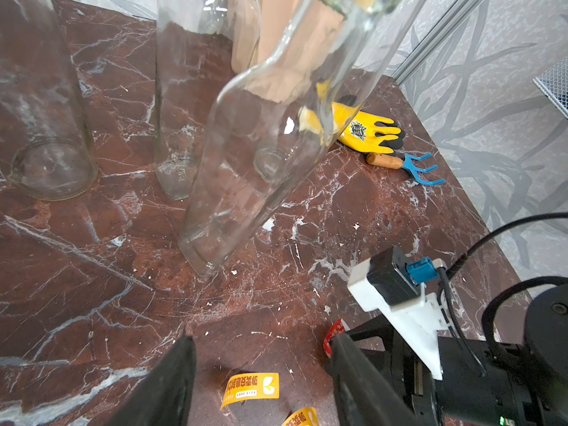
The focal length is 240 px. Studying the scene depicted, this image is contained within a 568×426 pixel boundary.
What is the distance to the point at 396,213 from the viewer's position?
0.463 metres

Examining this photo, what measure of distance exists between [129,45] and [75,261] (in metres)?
0.308

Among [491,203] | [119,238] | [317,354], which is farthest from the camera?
[491,203]

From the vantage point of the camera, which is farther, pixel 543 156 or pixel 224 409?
pixel 543 156

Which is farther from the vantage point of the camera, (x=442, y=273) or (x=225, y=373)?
(x=225, y=373)

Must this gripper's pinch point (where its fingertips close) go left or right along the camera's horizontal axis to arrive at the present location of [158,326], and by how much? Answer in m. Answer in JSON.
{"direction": "left", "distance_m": 0.109}

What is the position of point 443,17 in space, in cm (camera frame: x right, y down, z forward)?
(41.3, -47.7, 66.3)

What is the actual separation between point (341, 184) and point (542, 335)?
0.307 m

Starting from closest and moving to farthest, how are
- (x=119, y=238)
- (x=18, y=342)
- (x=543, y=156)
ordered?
(x=18, y=342)
(x=119, y=238)
(x=543, y=156)

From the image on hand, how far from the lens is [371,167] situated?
0.490 metres

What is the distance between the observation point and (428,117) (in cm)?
75.0

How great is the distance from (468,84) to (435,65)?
108mm

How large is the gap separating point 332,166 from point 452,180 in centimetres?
38.0

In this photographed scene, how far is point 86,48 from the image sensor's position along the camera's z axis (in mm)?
298

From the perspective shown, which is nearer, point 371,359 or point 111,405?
point 111,405

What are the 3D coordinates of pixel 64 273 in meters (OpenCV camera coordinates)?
(-0.196, 0.051, 0.195)

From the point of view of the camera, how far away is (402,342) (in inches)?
8.72

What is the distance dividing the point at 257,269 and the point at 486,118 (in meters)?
0.705

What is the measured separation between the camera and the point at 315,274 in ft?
1.058

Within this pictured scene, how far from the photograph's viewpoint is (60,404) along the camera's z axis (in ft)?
0.540

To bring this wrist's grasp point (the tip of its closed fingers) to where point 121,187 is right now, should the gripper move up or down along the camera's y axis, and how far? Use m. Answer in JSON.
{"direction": "up", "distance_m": 0.076}

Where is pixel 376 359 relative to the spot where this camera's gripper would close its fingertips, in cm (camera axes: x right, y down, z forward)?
(9.0, 7.2, 12.7)

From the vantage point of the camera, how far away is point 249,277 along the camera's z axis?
10.92 inches

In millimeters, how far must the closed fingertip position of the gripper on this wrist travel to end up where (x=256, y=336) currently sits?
176

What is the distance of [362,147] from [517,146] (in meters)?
0.413

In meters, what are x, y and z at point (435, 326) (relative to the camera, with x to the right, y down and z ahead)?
(0.121, 0.086, 0.206)

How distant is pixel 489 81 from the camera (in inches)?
24.95
